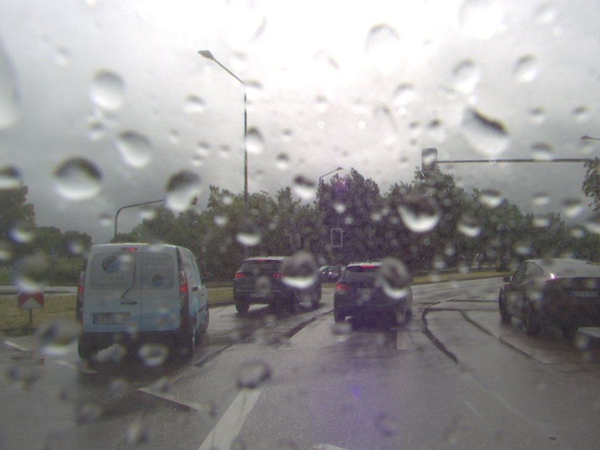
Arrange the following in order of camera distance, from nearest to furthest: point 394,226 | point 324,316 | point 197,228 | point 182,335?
point 182,335, point 324,316, point 197,228, point 394,226

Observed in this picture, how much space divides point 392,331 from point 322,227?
37.6m

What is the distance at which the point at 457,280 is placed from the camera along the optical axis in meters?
38.6

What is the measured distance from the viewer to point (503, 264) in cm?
5458

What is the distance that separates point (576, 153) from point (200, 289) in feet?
50.0

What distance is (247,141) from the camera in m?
25.5

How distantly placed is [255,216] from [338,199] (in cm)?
1261

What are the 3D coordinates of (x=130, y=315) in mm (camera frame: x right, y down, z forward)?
(-2532, 1318, 8175)

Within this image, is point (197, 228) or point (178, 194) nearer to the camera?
point (178, 194)

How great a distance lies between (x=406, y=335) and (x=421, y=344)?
1403 mm

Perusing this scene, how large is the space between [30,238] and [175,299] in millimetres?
62933

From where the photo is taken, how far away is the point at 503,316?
13.6 m

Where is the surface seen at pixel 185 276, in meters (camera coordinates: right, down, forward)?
(-1.76, 0.78, 8.42)

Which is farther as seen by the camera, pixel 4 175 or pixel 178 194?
pixel 4 175

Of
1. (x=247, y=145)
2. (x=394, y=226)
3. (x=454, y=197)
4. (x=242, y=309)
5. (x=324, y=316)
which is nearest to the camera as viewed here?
(x=324, y=316)

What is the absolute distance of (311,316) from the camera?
1515 cm

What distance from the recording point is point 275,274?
15.6 m

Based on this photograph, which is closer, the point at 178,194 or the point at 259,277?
the point at 259,277

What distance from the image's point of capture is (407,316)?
50.9 ft

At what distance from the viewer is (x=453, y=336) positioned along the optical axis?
1086cm

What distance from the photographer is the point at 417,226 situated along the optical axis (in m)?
63.2

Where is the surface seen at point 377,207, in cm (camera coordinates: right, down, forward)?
(797, -166, 5358)

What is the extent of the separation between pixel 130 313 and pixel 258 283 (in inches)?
301
